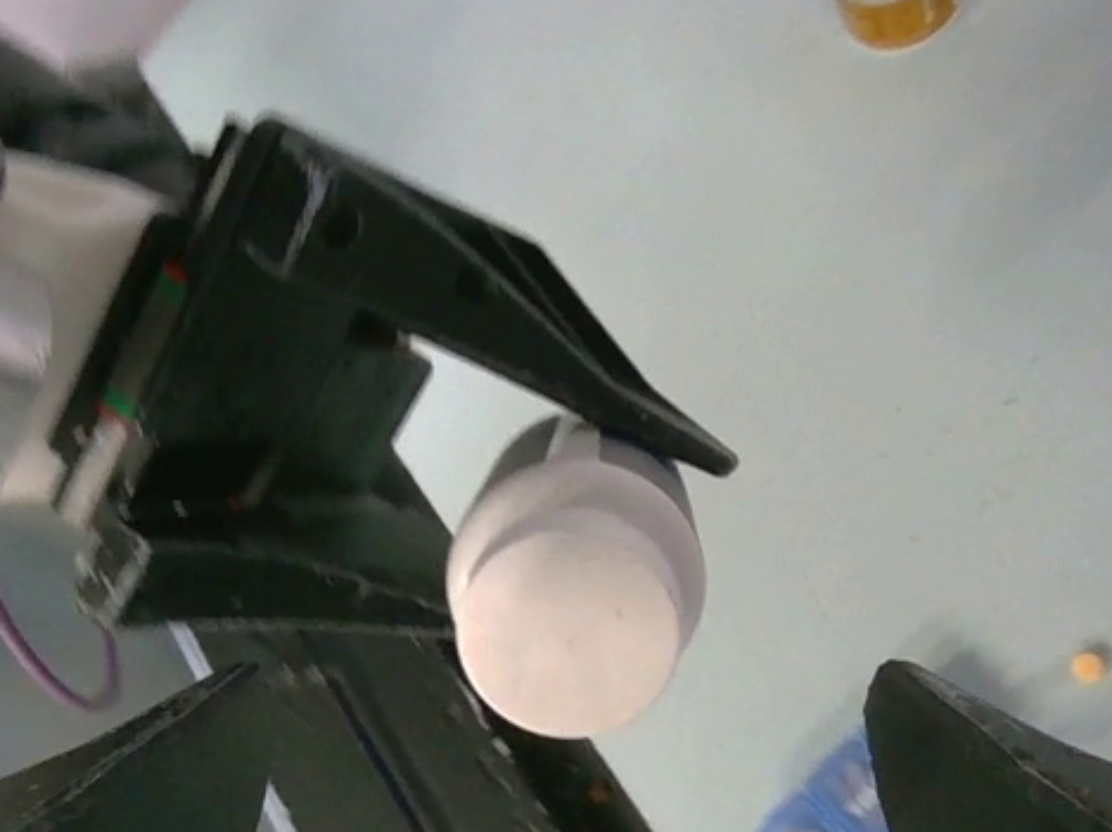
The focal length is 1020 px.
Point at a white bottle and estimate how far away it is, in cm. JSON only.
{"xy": [574, 567], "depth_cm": 17.1}
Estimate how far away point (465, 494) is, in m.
0.490
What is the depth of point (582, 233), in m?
0.481
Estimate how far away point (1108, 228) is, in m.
0.381
